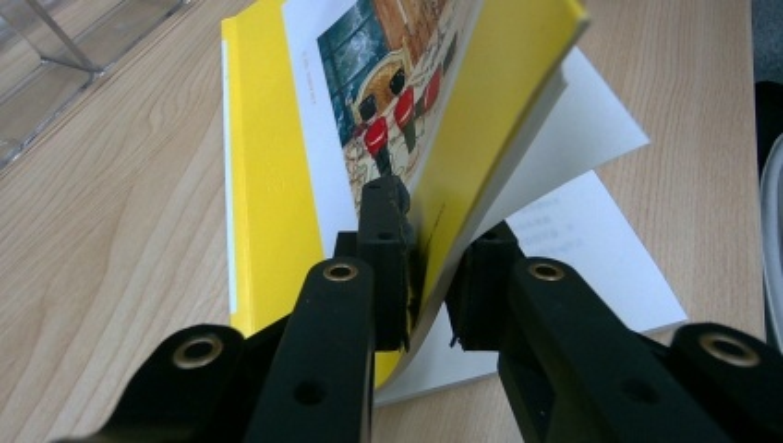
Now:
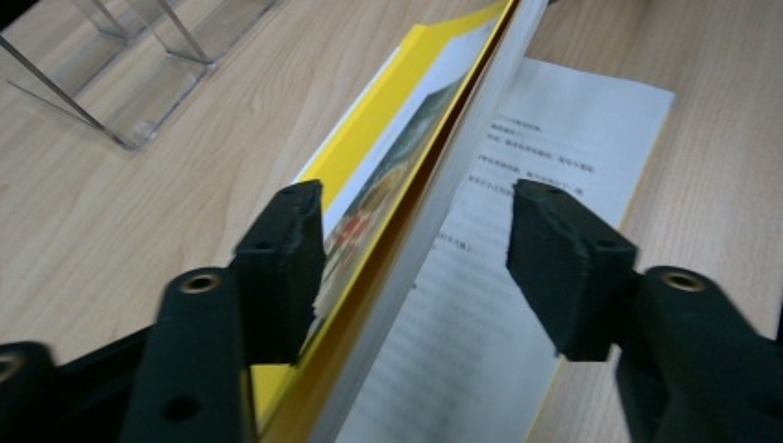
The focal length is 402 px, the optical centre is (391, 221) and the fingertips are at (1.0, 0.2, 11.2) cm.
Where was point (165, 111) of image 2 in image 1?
[35, 128]
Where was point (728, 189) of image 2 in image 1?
[689, 196]
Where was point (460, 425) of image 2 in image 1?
out of view
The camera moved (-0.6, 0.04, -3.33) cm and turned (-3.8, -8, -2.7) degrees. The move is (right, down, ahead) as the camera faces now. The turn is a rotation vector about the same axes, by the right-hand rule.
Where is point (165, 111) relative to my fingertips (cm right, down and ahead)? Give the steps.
Match in image 1: (35, 128)
Lens distortion: small
Corrected for the turn = (35, 128) rotated by (3.8, 8, 2.7) degrees = (124, 96)
Disparity in x = 124 - 165 = -41 px
Pixels from centre = 124 - 391 = -267 px
Depth = (focal length * move right - pixels from centre * move ahead) / disparity = (402 * (-0.6) - (-267) * (-3.33)) / (-41) = (-241.2 - 889.11) / (-41) = -1130.31 / (-41) = 27.6 cm
Right of the camera: about -15.7 cm
Down from the camera: about -7.6 cm
Offset = (right, down, depth) - fingertips = (-15.7, -7.6, 27.6) - (1.0, 0.2, 11.2) = (-16.7, -7.8, 16.4) cm
If I closed now, would that point be between the fingertips? no
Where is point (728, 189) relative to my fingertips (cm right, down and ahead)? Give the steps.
Match in image 1: (689, 196)
Lens distortion: small
Corrected for the turn = (689, 196) rotated by (3.8, 8, 2.7) degrees = (791, 182)
Disparity in x = 791 - 728 = 63 px
Pixels from centre = 791 - 391 = 400 px
Depth = (focal length * move right - pixels from centre * move ahead) / disparity = (402 * (-0.6) - 400 * (-3.33)) / 63 = (-241.2 - (-1332)) / 63 = 1090.8 / 63 = 17.3 cm
Right of the camera: about 14.7 cm
Down from the camera: about -1.4 cm
Offset = (right, down, depth) - fingertips = (14.7, -1.4, 17.3) - (1.0, 0.2, 11.2) = (13.7, -1.6, 6.1) cm
If I closed now, would that point be between the fingertips? no
